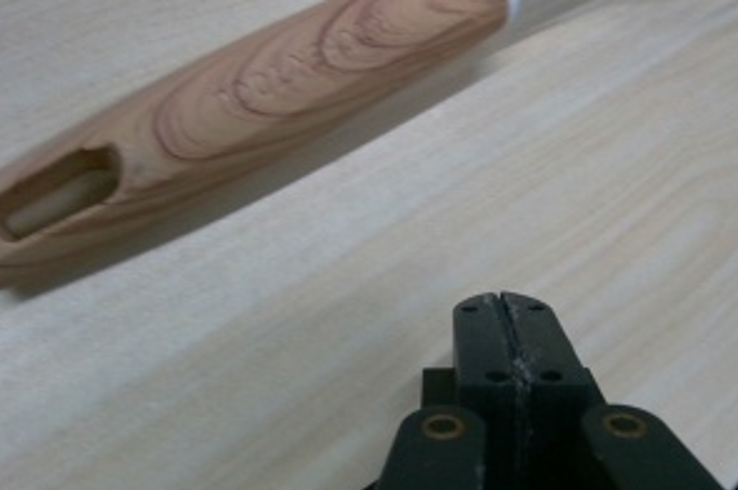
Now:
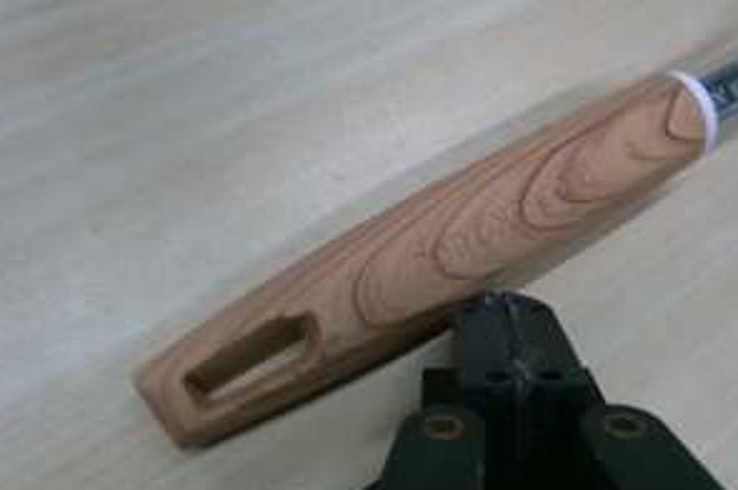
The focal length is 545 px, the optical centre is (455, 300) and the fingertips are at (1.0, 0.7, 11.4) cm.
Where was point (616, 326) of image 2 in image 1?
[434, 174]
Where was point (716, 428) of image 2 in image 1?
[541, 272]
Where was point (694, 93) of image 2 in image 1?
out of view
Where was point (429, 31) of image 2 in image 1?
out of view
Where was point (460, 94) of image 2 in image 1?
out of view
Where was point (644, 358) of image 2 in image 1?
[462, 205]
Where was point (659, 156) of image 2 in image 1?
[458, 9]
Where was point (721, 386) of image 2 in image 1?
[544, 234]
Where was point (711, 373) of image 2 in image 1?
[533, 222]
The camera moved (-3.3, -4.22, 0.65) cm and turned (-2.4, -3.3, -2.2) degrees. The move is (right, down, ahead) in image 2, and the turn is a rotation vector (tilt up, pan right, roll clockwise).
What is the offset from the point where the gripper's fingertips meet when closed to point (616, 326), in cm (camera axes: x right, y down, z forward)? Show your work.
Match in image 1: (434, 174)
Lens distortion: small
Corrected for the turn = (434, 174) rotated by (2.4, 3.3, 2.2) degrees = (471, 150)
Parallax in y = 150 - 326 = -176 px
Pixels from centre = 150 - 300 = -150 px
Depth = (focal length * move down - pixels from centre * move ahead) / parallax = (545 * (-4.22) - (-150) * 0.65) / (-176) = (-2299.9 - (-97.5)) / (-176) = -2202.4 / (-176) = 12.5 cm
Right of the camera = (x - centre x) * depth / focal length = (616 - 455) * 12.5 / 545 = 3.7 cm
Down from the camera = (y - centre y) * depth / focal length = (326 - 300) * 12.5 / 545 = 0.6 cm
From the fingertips = (right, down, depth) - fingertips = (3.7, 0.6, 12.5) - (1.0, 0.7, 11.4) = (2.7, -0.1, 1.1) cm
Would the fingertips close on that exact spot? maybe
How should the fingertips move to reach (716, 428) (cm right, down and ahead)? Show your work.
Match in image 1: (541, 272)
Lens distortion: small
Corrected for the turn = (541, 272) rotated by (2.4, 3.3, 2.2) degrees = (575, 253)
Parallax in y = 253 - 428 = -175 px
Pixels from centre = 253 - 300 = -47 px
Depth = (focal length * move down - pixels from centre * move ahead) / parallax = (545 * (-4.22) - (-47) * 0.65) / (-175) = (-2299.9 - (-30.55)) / (-175) = -2269.35 / (-175) = 13.0 cm
Right of the camera = (x - centre x) * depth / focal length = (716 - 455) * 13.0 / 545 = 6.2 cm
Down from the camera = (y - centre y) * depth / focal length = (428 - 300) * 13.0 / 545 = 3.1 cm
From the fingertips = (right, down, depth) - fingertips = (6.2, 3.1, 13.0) - (1.0, 0.7, 11.4) = (5.2, 2.4, 1.6) cm
Would the fingertips close on that exact spot? no
